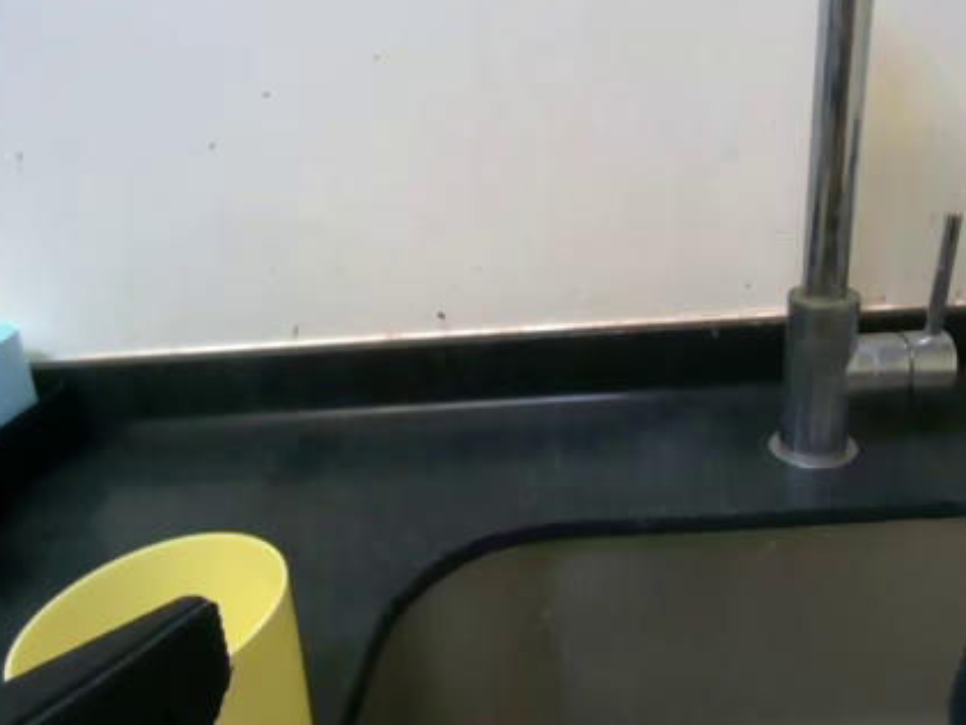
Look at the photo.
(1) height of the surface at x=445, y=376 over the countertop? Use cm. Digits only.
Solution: 2.2
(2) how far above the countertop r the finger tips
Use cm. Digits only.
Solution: 16.8
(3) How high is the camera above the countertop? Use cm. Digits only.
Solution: 24.2
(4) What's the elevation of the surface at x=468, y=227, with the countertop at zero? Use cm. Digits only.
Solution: 11.6
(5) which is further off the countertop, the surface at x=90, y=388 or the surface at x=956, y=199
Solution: surface at x=956, y=199
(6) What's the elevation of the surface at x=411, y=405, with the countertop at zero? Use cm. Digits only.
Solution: 0.0
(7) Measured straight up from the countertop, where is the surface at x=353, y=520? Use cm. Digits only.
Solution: 0.0
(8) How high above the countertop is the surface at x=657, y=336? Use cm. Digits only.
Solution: 4.0
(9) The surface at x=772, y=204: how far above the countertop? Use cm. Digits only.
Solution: 11.5
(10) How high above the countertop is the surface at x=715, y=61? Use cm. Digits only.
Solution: 20.1
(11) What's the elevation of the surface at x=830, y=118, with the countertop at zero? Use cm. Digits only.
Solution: 18.0
